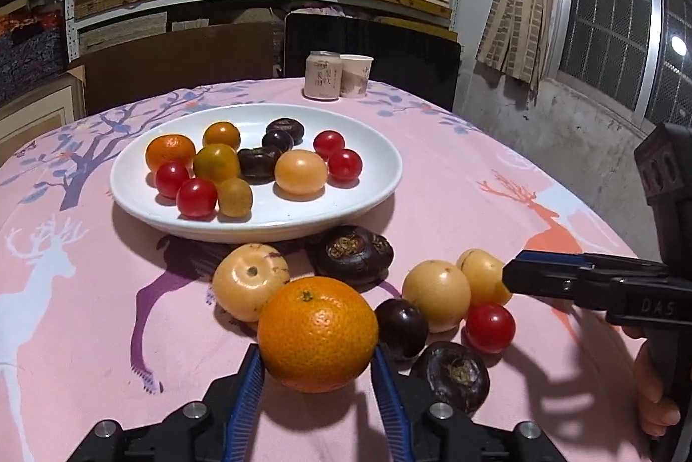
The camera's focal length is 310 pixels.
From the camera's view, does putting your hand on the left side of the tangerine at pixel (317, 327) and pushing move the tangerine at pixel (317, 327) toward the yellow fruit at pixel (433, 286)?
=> yes
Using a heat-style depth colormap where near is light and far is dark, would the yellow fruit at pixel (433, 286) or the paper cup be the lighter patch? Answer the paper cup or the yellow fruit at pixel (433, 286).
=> the yellow fruit
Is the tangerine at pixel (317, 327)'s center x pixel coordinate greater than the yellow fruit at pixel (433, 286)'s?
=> no
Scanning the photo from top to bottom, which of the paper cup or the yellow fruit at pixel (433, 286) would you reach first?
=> the paper cup
